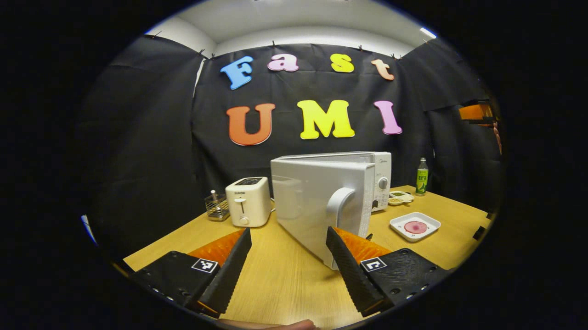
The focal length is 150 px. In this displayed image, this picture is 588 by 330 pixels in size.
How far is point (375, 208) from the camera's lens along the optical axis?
0.452 meters

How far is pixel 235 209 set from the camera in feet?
1.354

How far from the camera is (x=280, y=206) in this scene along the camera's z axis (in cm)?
39.3

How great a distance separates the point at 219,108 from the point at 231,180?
0.534 m

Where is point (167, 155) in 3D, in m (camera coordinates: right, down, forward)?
(-0.687, -0.074, 0.591)

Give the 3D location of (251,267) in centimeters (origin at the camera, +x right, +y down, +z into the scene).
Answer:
(-8.6, 24.2, 23.1)

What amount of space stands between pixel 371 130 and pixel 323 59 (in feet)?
2.309

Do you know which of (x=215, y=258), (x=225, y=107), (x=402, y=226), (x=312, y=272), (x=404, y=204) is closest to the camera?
(x=215, y=258)

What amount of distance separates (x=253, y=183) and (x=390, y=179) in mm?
477

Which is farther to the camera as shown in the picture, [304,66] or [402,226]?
[304,66]

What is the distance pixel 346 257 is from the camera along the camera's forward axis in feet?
0.268

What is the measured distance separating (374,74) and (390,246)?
1.245 meters

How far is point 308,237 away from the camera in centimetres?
27.0

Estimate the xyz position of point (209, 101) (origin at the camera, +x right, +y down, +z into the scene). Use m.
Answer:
(-0.556, -0.506, 0.784)

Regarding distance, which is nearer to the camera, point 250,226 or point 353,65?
point 250,226

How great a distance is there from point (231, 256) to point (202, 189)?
3.004 feet

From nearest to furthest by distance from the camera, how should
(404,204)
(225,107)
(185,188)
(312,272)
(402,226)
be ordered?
(312,272) < (402,226) < (404,204) < (185,188) < (225,107)

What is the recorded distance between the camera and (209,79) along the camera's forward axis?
76.4 centimetres

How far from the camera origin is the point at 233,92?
79.6cm

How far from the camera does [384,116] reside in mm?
794

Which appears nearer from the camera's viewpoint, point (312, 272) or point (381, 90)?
point (312, 272)

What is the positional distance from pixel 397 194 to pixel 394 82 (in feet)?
3.252

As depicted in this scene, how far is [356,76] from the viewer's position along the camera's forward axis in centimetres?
81.0
